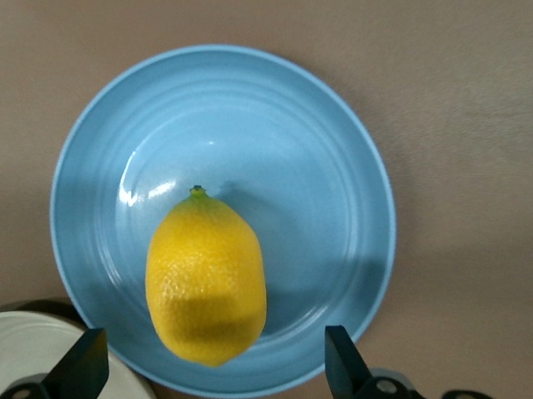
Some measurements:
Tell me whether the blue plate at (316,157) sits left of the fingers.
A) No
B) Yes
A
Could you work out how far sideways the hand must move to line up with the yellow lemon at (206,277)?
left by 0.5 cm
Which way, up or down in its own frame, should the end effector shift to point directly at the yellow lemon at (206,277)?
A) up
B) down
A
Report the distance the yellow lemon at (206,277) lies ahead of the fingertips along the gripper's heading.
0.5 cm
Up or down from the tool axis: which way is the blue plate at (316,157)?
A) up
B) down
A
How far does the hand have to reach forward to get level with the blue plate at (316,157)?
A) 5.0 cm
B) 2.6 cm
A
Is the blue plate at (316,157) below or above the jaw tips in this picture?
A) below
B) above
B
